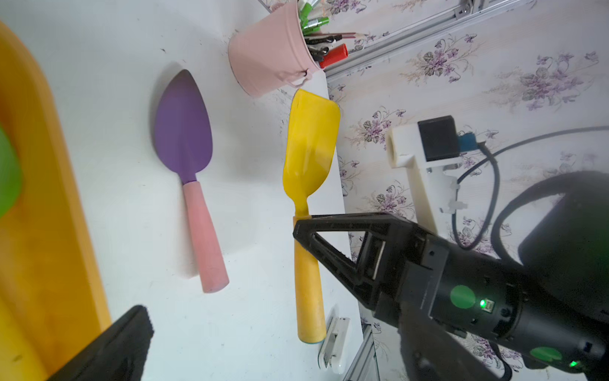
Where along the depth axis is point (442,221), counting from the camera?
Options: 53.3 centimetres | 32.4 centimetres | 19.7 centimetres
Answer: 19.7 centimetres
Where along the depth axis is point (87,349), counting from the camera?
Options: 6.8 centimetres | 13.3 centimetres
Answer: 6.8 centimetres
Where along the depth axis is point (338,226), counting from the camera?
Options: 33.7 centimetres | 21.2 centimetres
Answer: 21.2 centimetres
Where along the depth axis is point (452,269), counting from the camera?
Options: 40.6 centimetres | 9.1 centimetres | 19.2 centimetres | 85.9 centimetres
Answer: 19.2 centimetres
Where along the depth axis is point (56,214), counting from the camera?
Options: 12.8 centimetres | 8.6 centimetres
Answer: 12.8 centimetres
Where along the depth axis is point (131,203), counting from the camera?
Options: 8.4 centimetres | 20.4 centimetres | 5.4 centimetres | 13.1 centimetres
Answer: 20.4 centimetres
